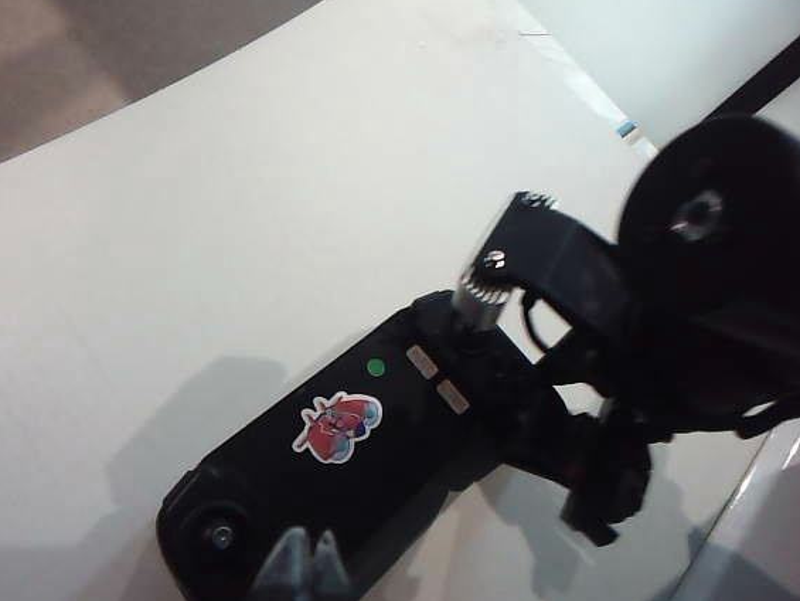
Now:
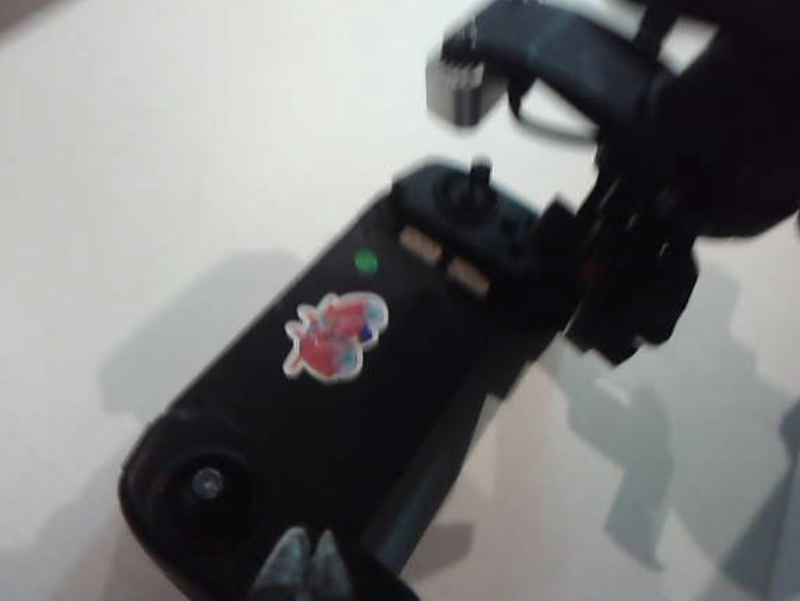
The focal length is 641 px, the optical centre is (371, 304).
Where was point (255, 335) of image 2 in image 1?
[277, 413]
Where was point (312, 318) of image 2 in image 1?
[323, 409]
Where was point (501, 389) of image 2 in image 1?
[460, 487]
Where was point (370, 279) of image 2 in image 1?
[375, 383]
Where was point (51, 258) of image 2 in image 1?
[139, 315]
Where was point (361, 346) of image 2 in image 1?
[355, 440]
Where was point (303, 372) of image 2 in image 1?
[307, 452]
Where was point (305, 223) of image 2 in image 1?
[336, 317]
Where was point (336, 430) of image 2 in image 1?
[321, 503]
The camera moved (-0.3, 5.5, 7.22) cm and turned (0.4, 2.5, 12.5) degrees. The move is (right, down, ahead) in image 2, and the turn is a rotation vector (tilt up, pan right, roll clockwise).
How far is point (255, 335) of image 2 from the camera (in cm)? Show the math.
Match in image 1: (277, 413)
Lens distortion: small
Corrected for the turn = (277, 413) rotated by (-0.4, -2.5, -12.5) degrees = (275, 439)
Disparity in y = 439 − 335 = 104 px
Pixels from centre = 439 − 304 = 135 px
Depth = (focal length × move down − pixels from centre × move ahead) / disparity = (641 × 5.5 − 135 × 7.22) / 104 = (3525.5 − 974.7) / 104 = 2550.8 / 104 = 24.5 cm
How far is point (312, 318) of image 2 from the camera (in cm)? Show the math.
Match in image 1: (323, 409)
Lens distortion: small
Corrected for the turn = (323, 409) rotated by (-0.4, -2.5, -12.5) degrees = (319, 425)
Disparity in y = 425 − 318 = 107 px
Pixels from centre = 425 − 304 = 121 px
Depth = (focal length × move down − pixels from centre × move ahead) / disparity = (641 × 5.5 − 121 × 7.22) / 107 = (3525.5 − 873.62) / 107 = 2651.88 / 107 = 24.8 cm
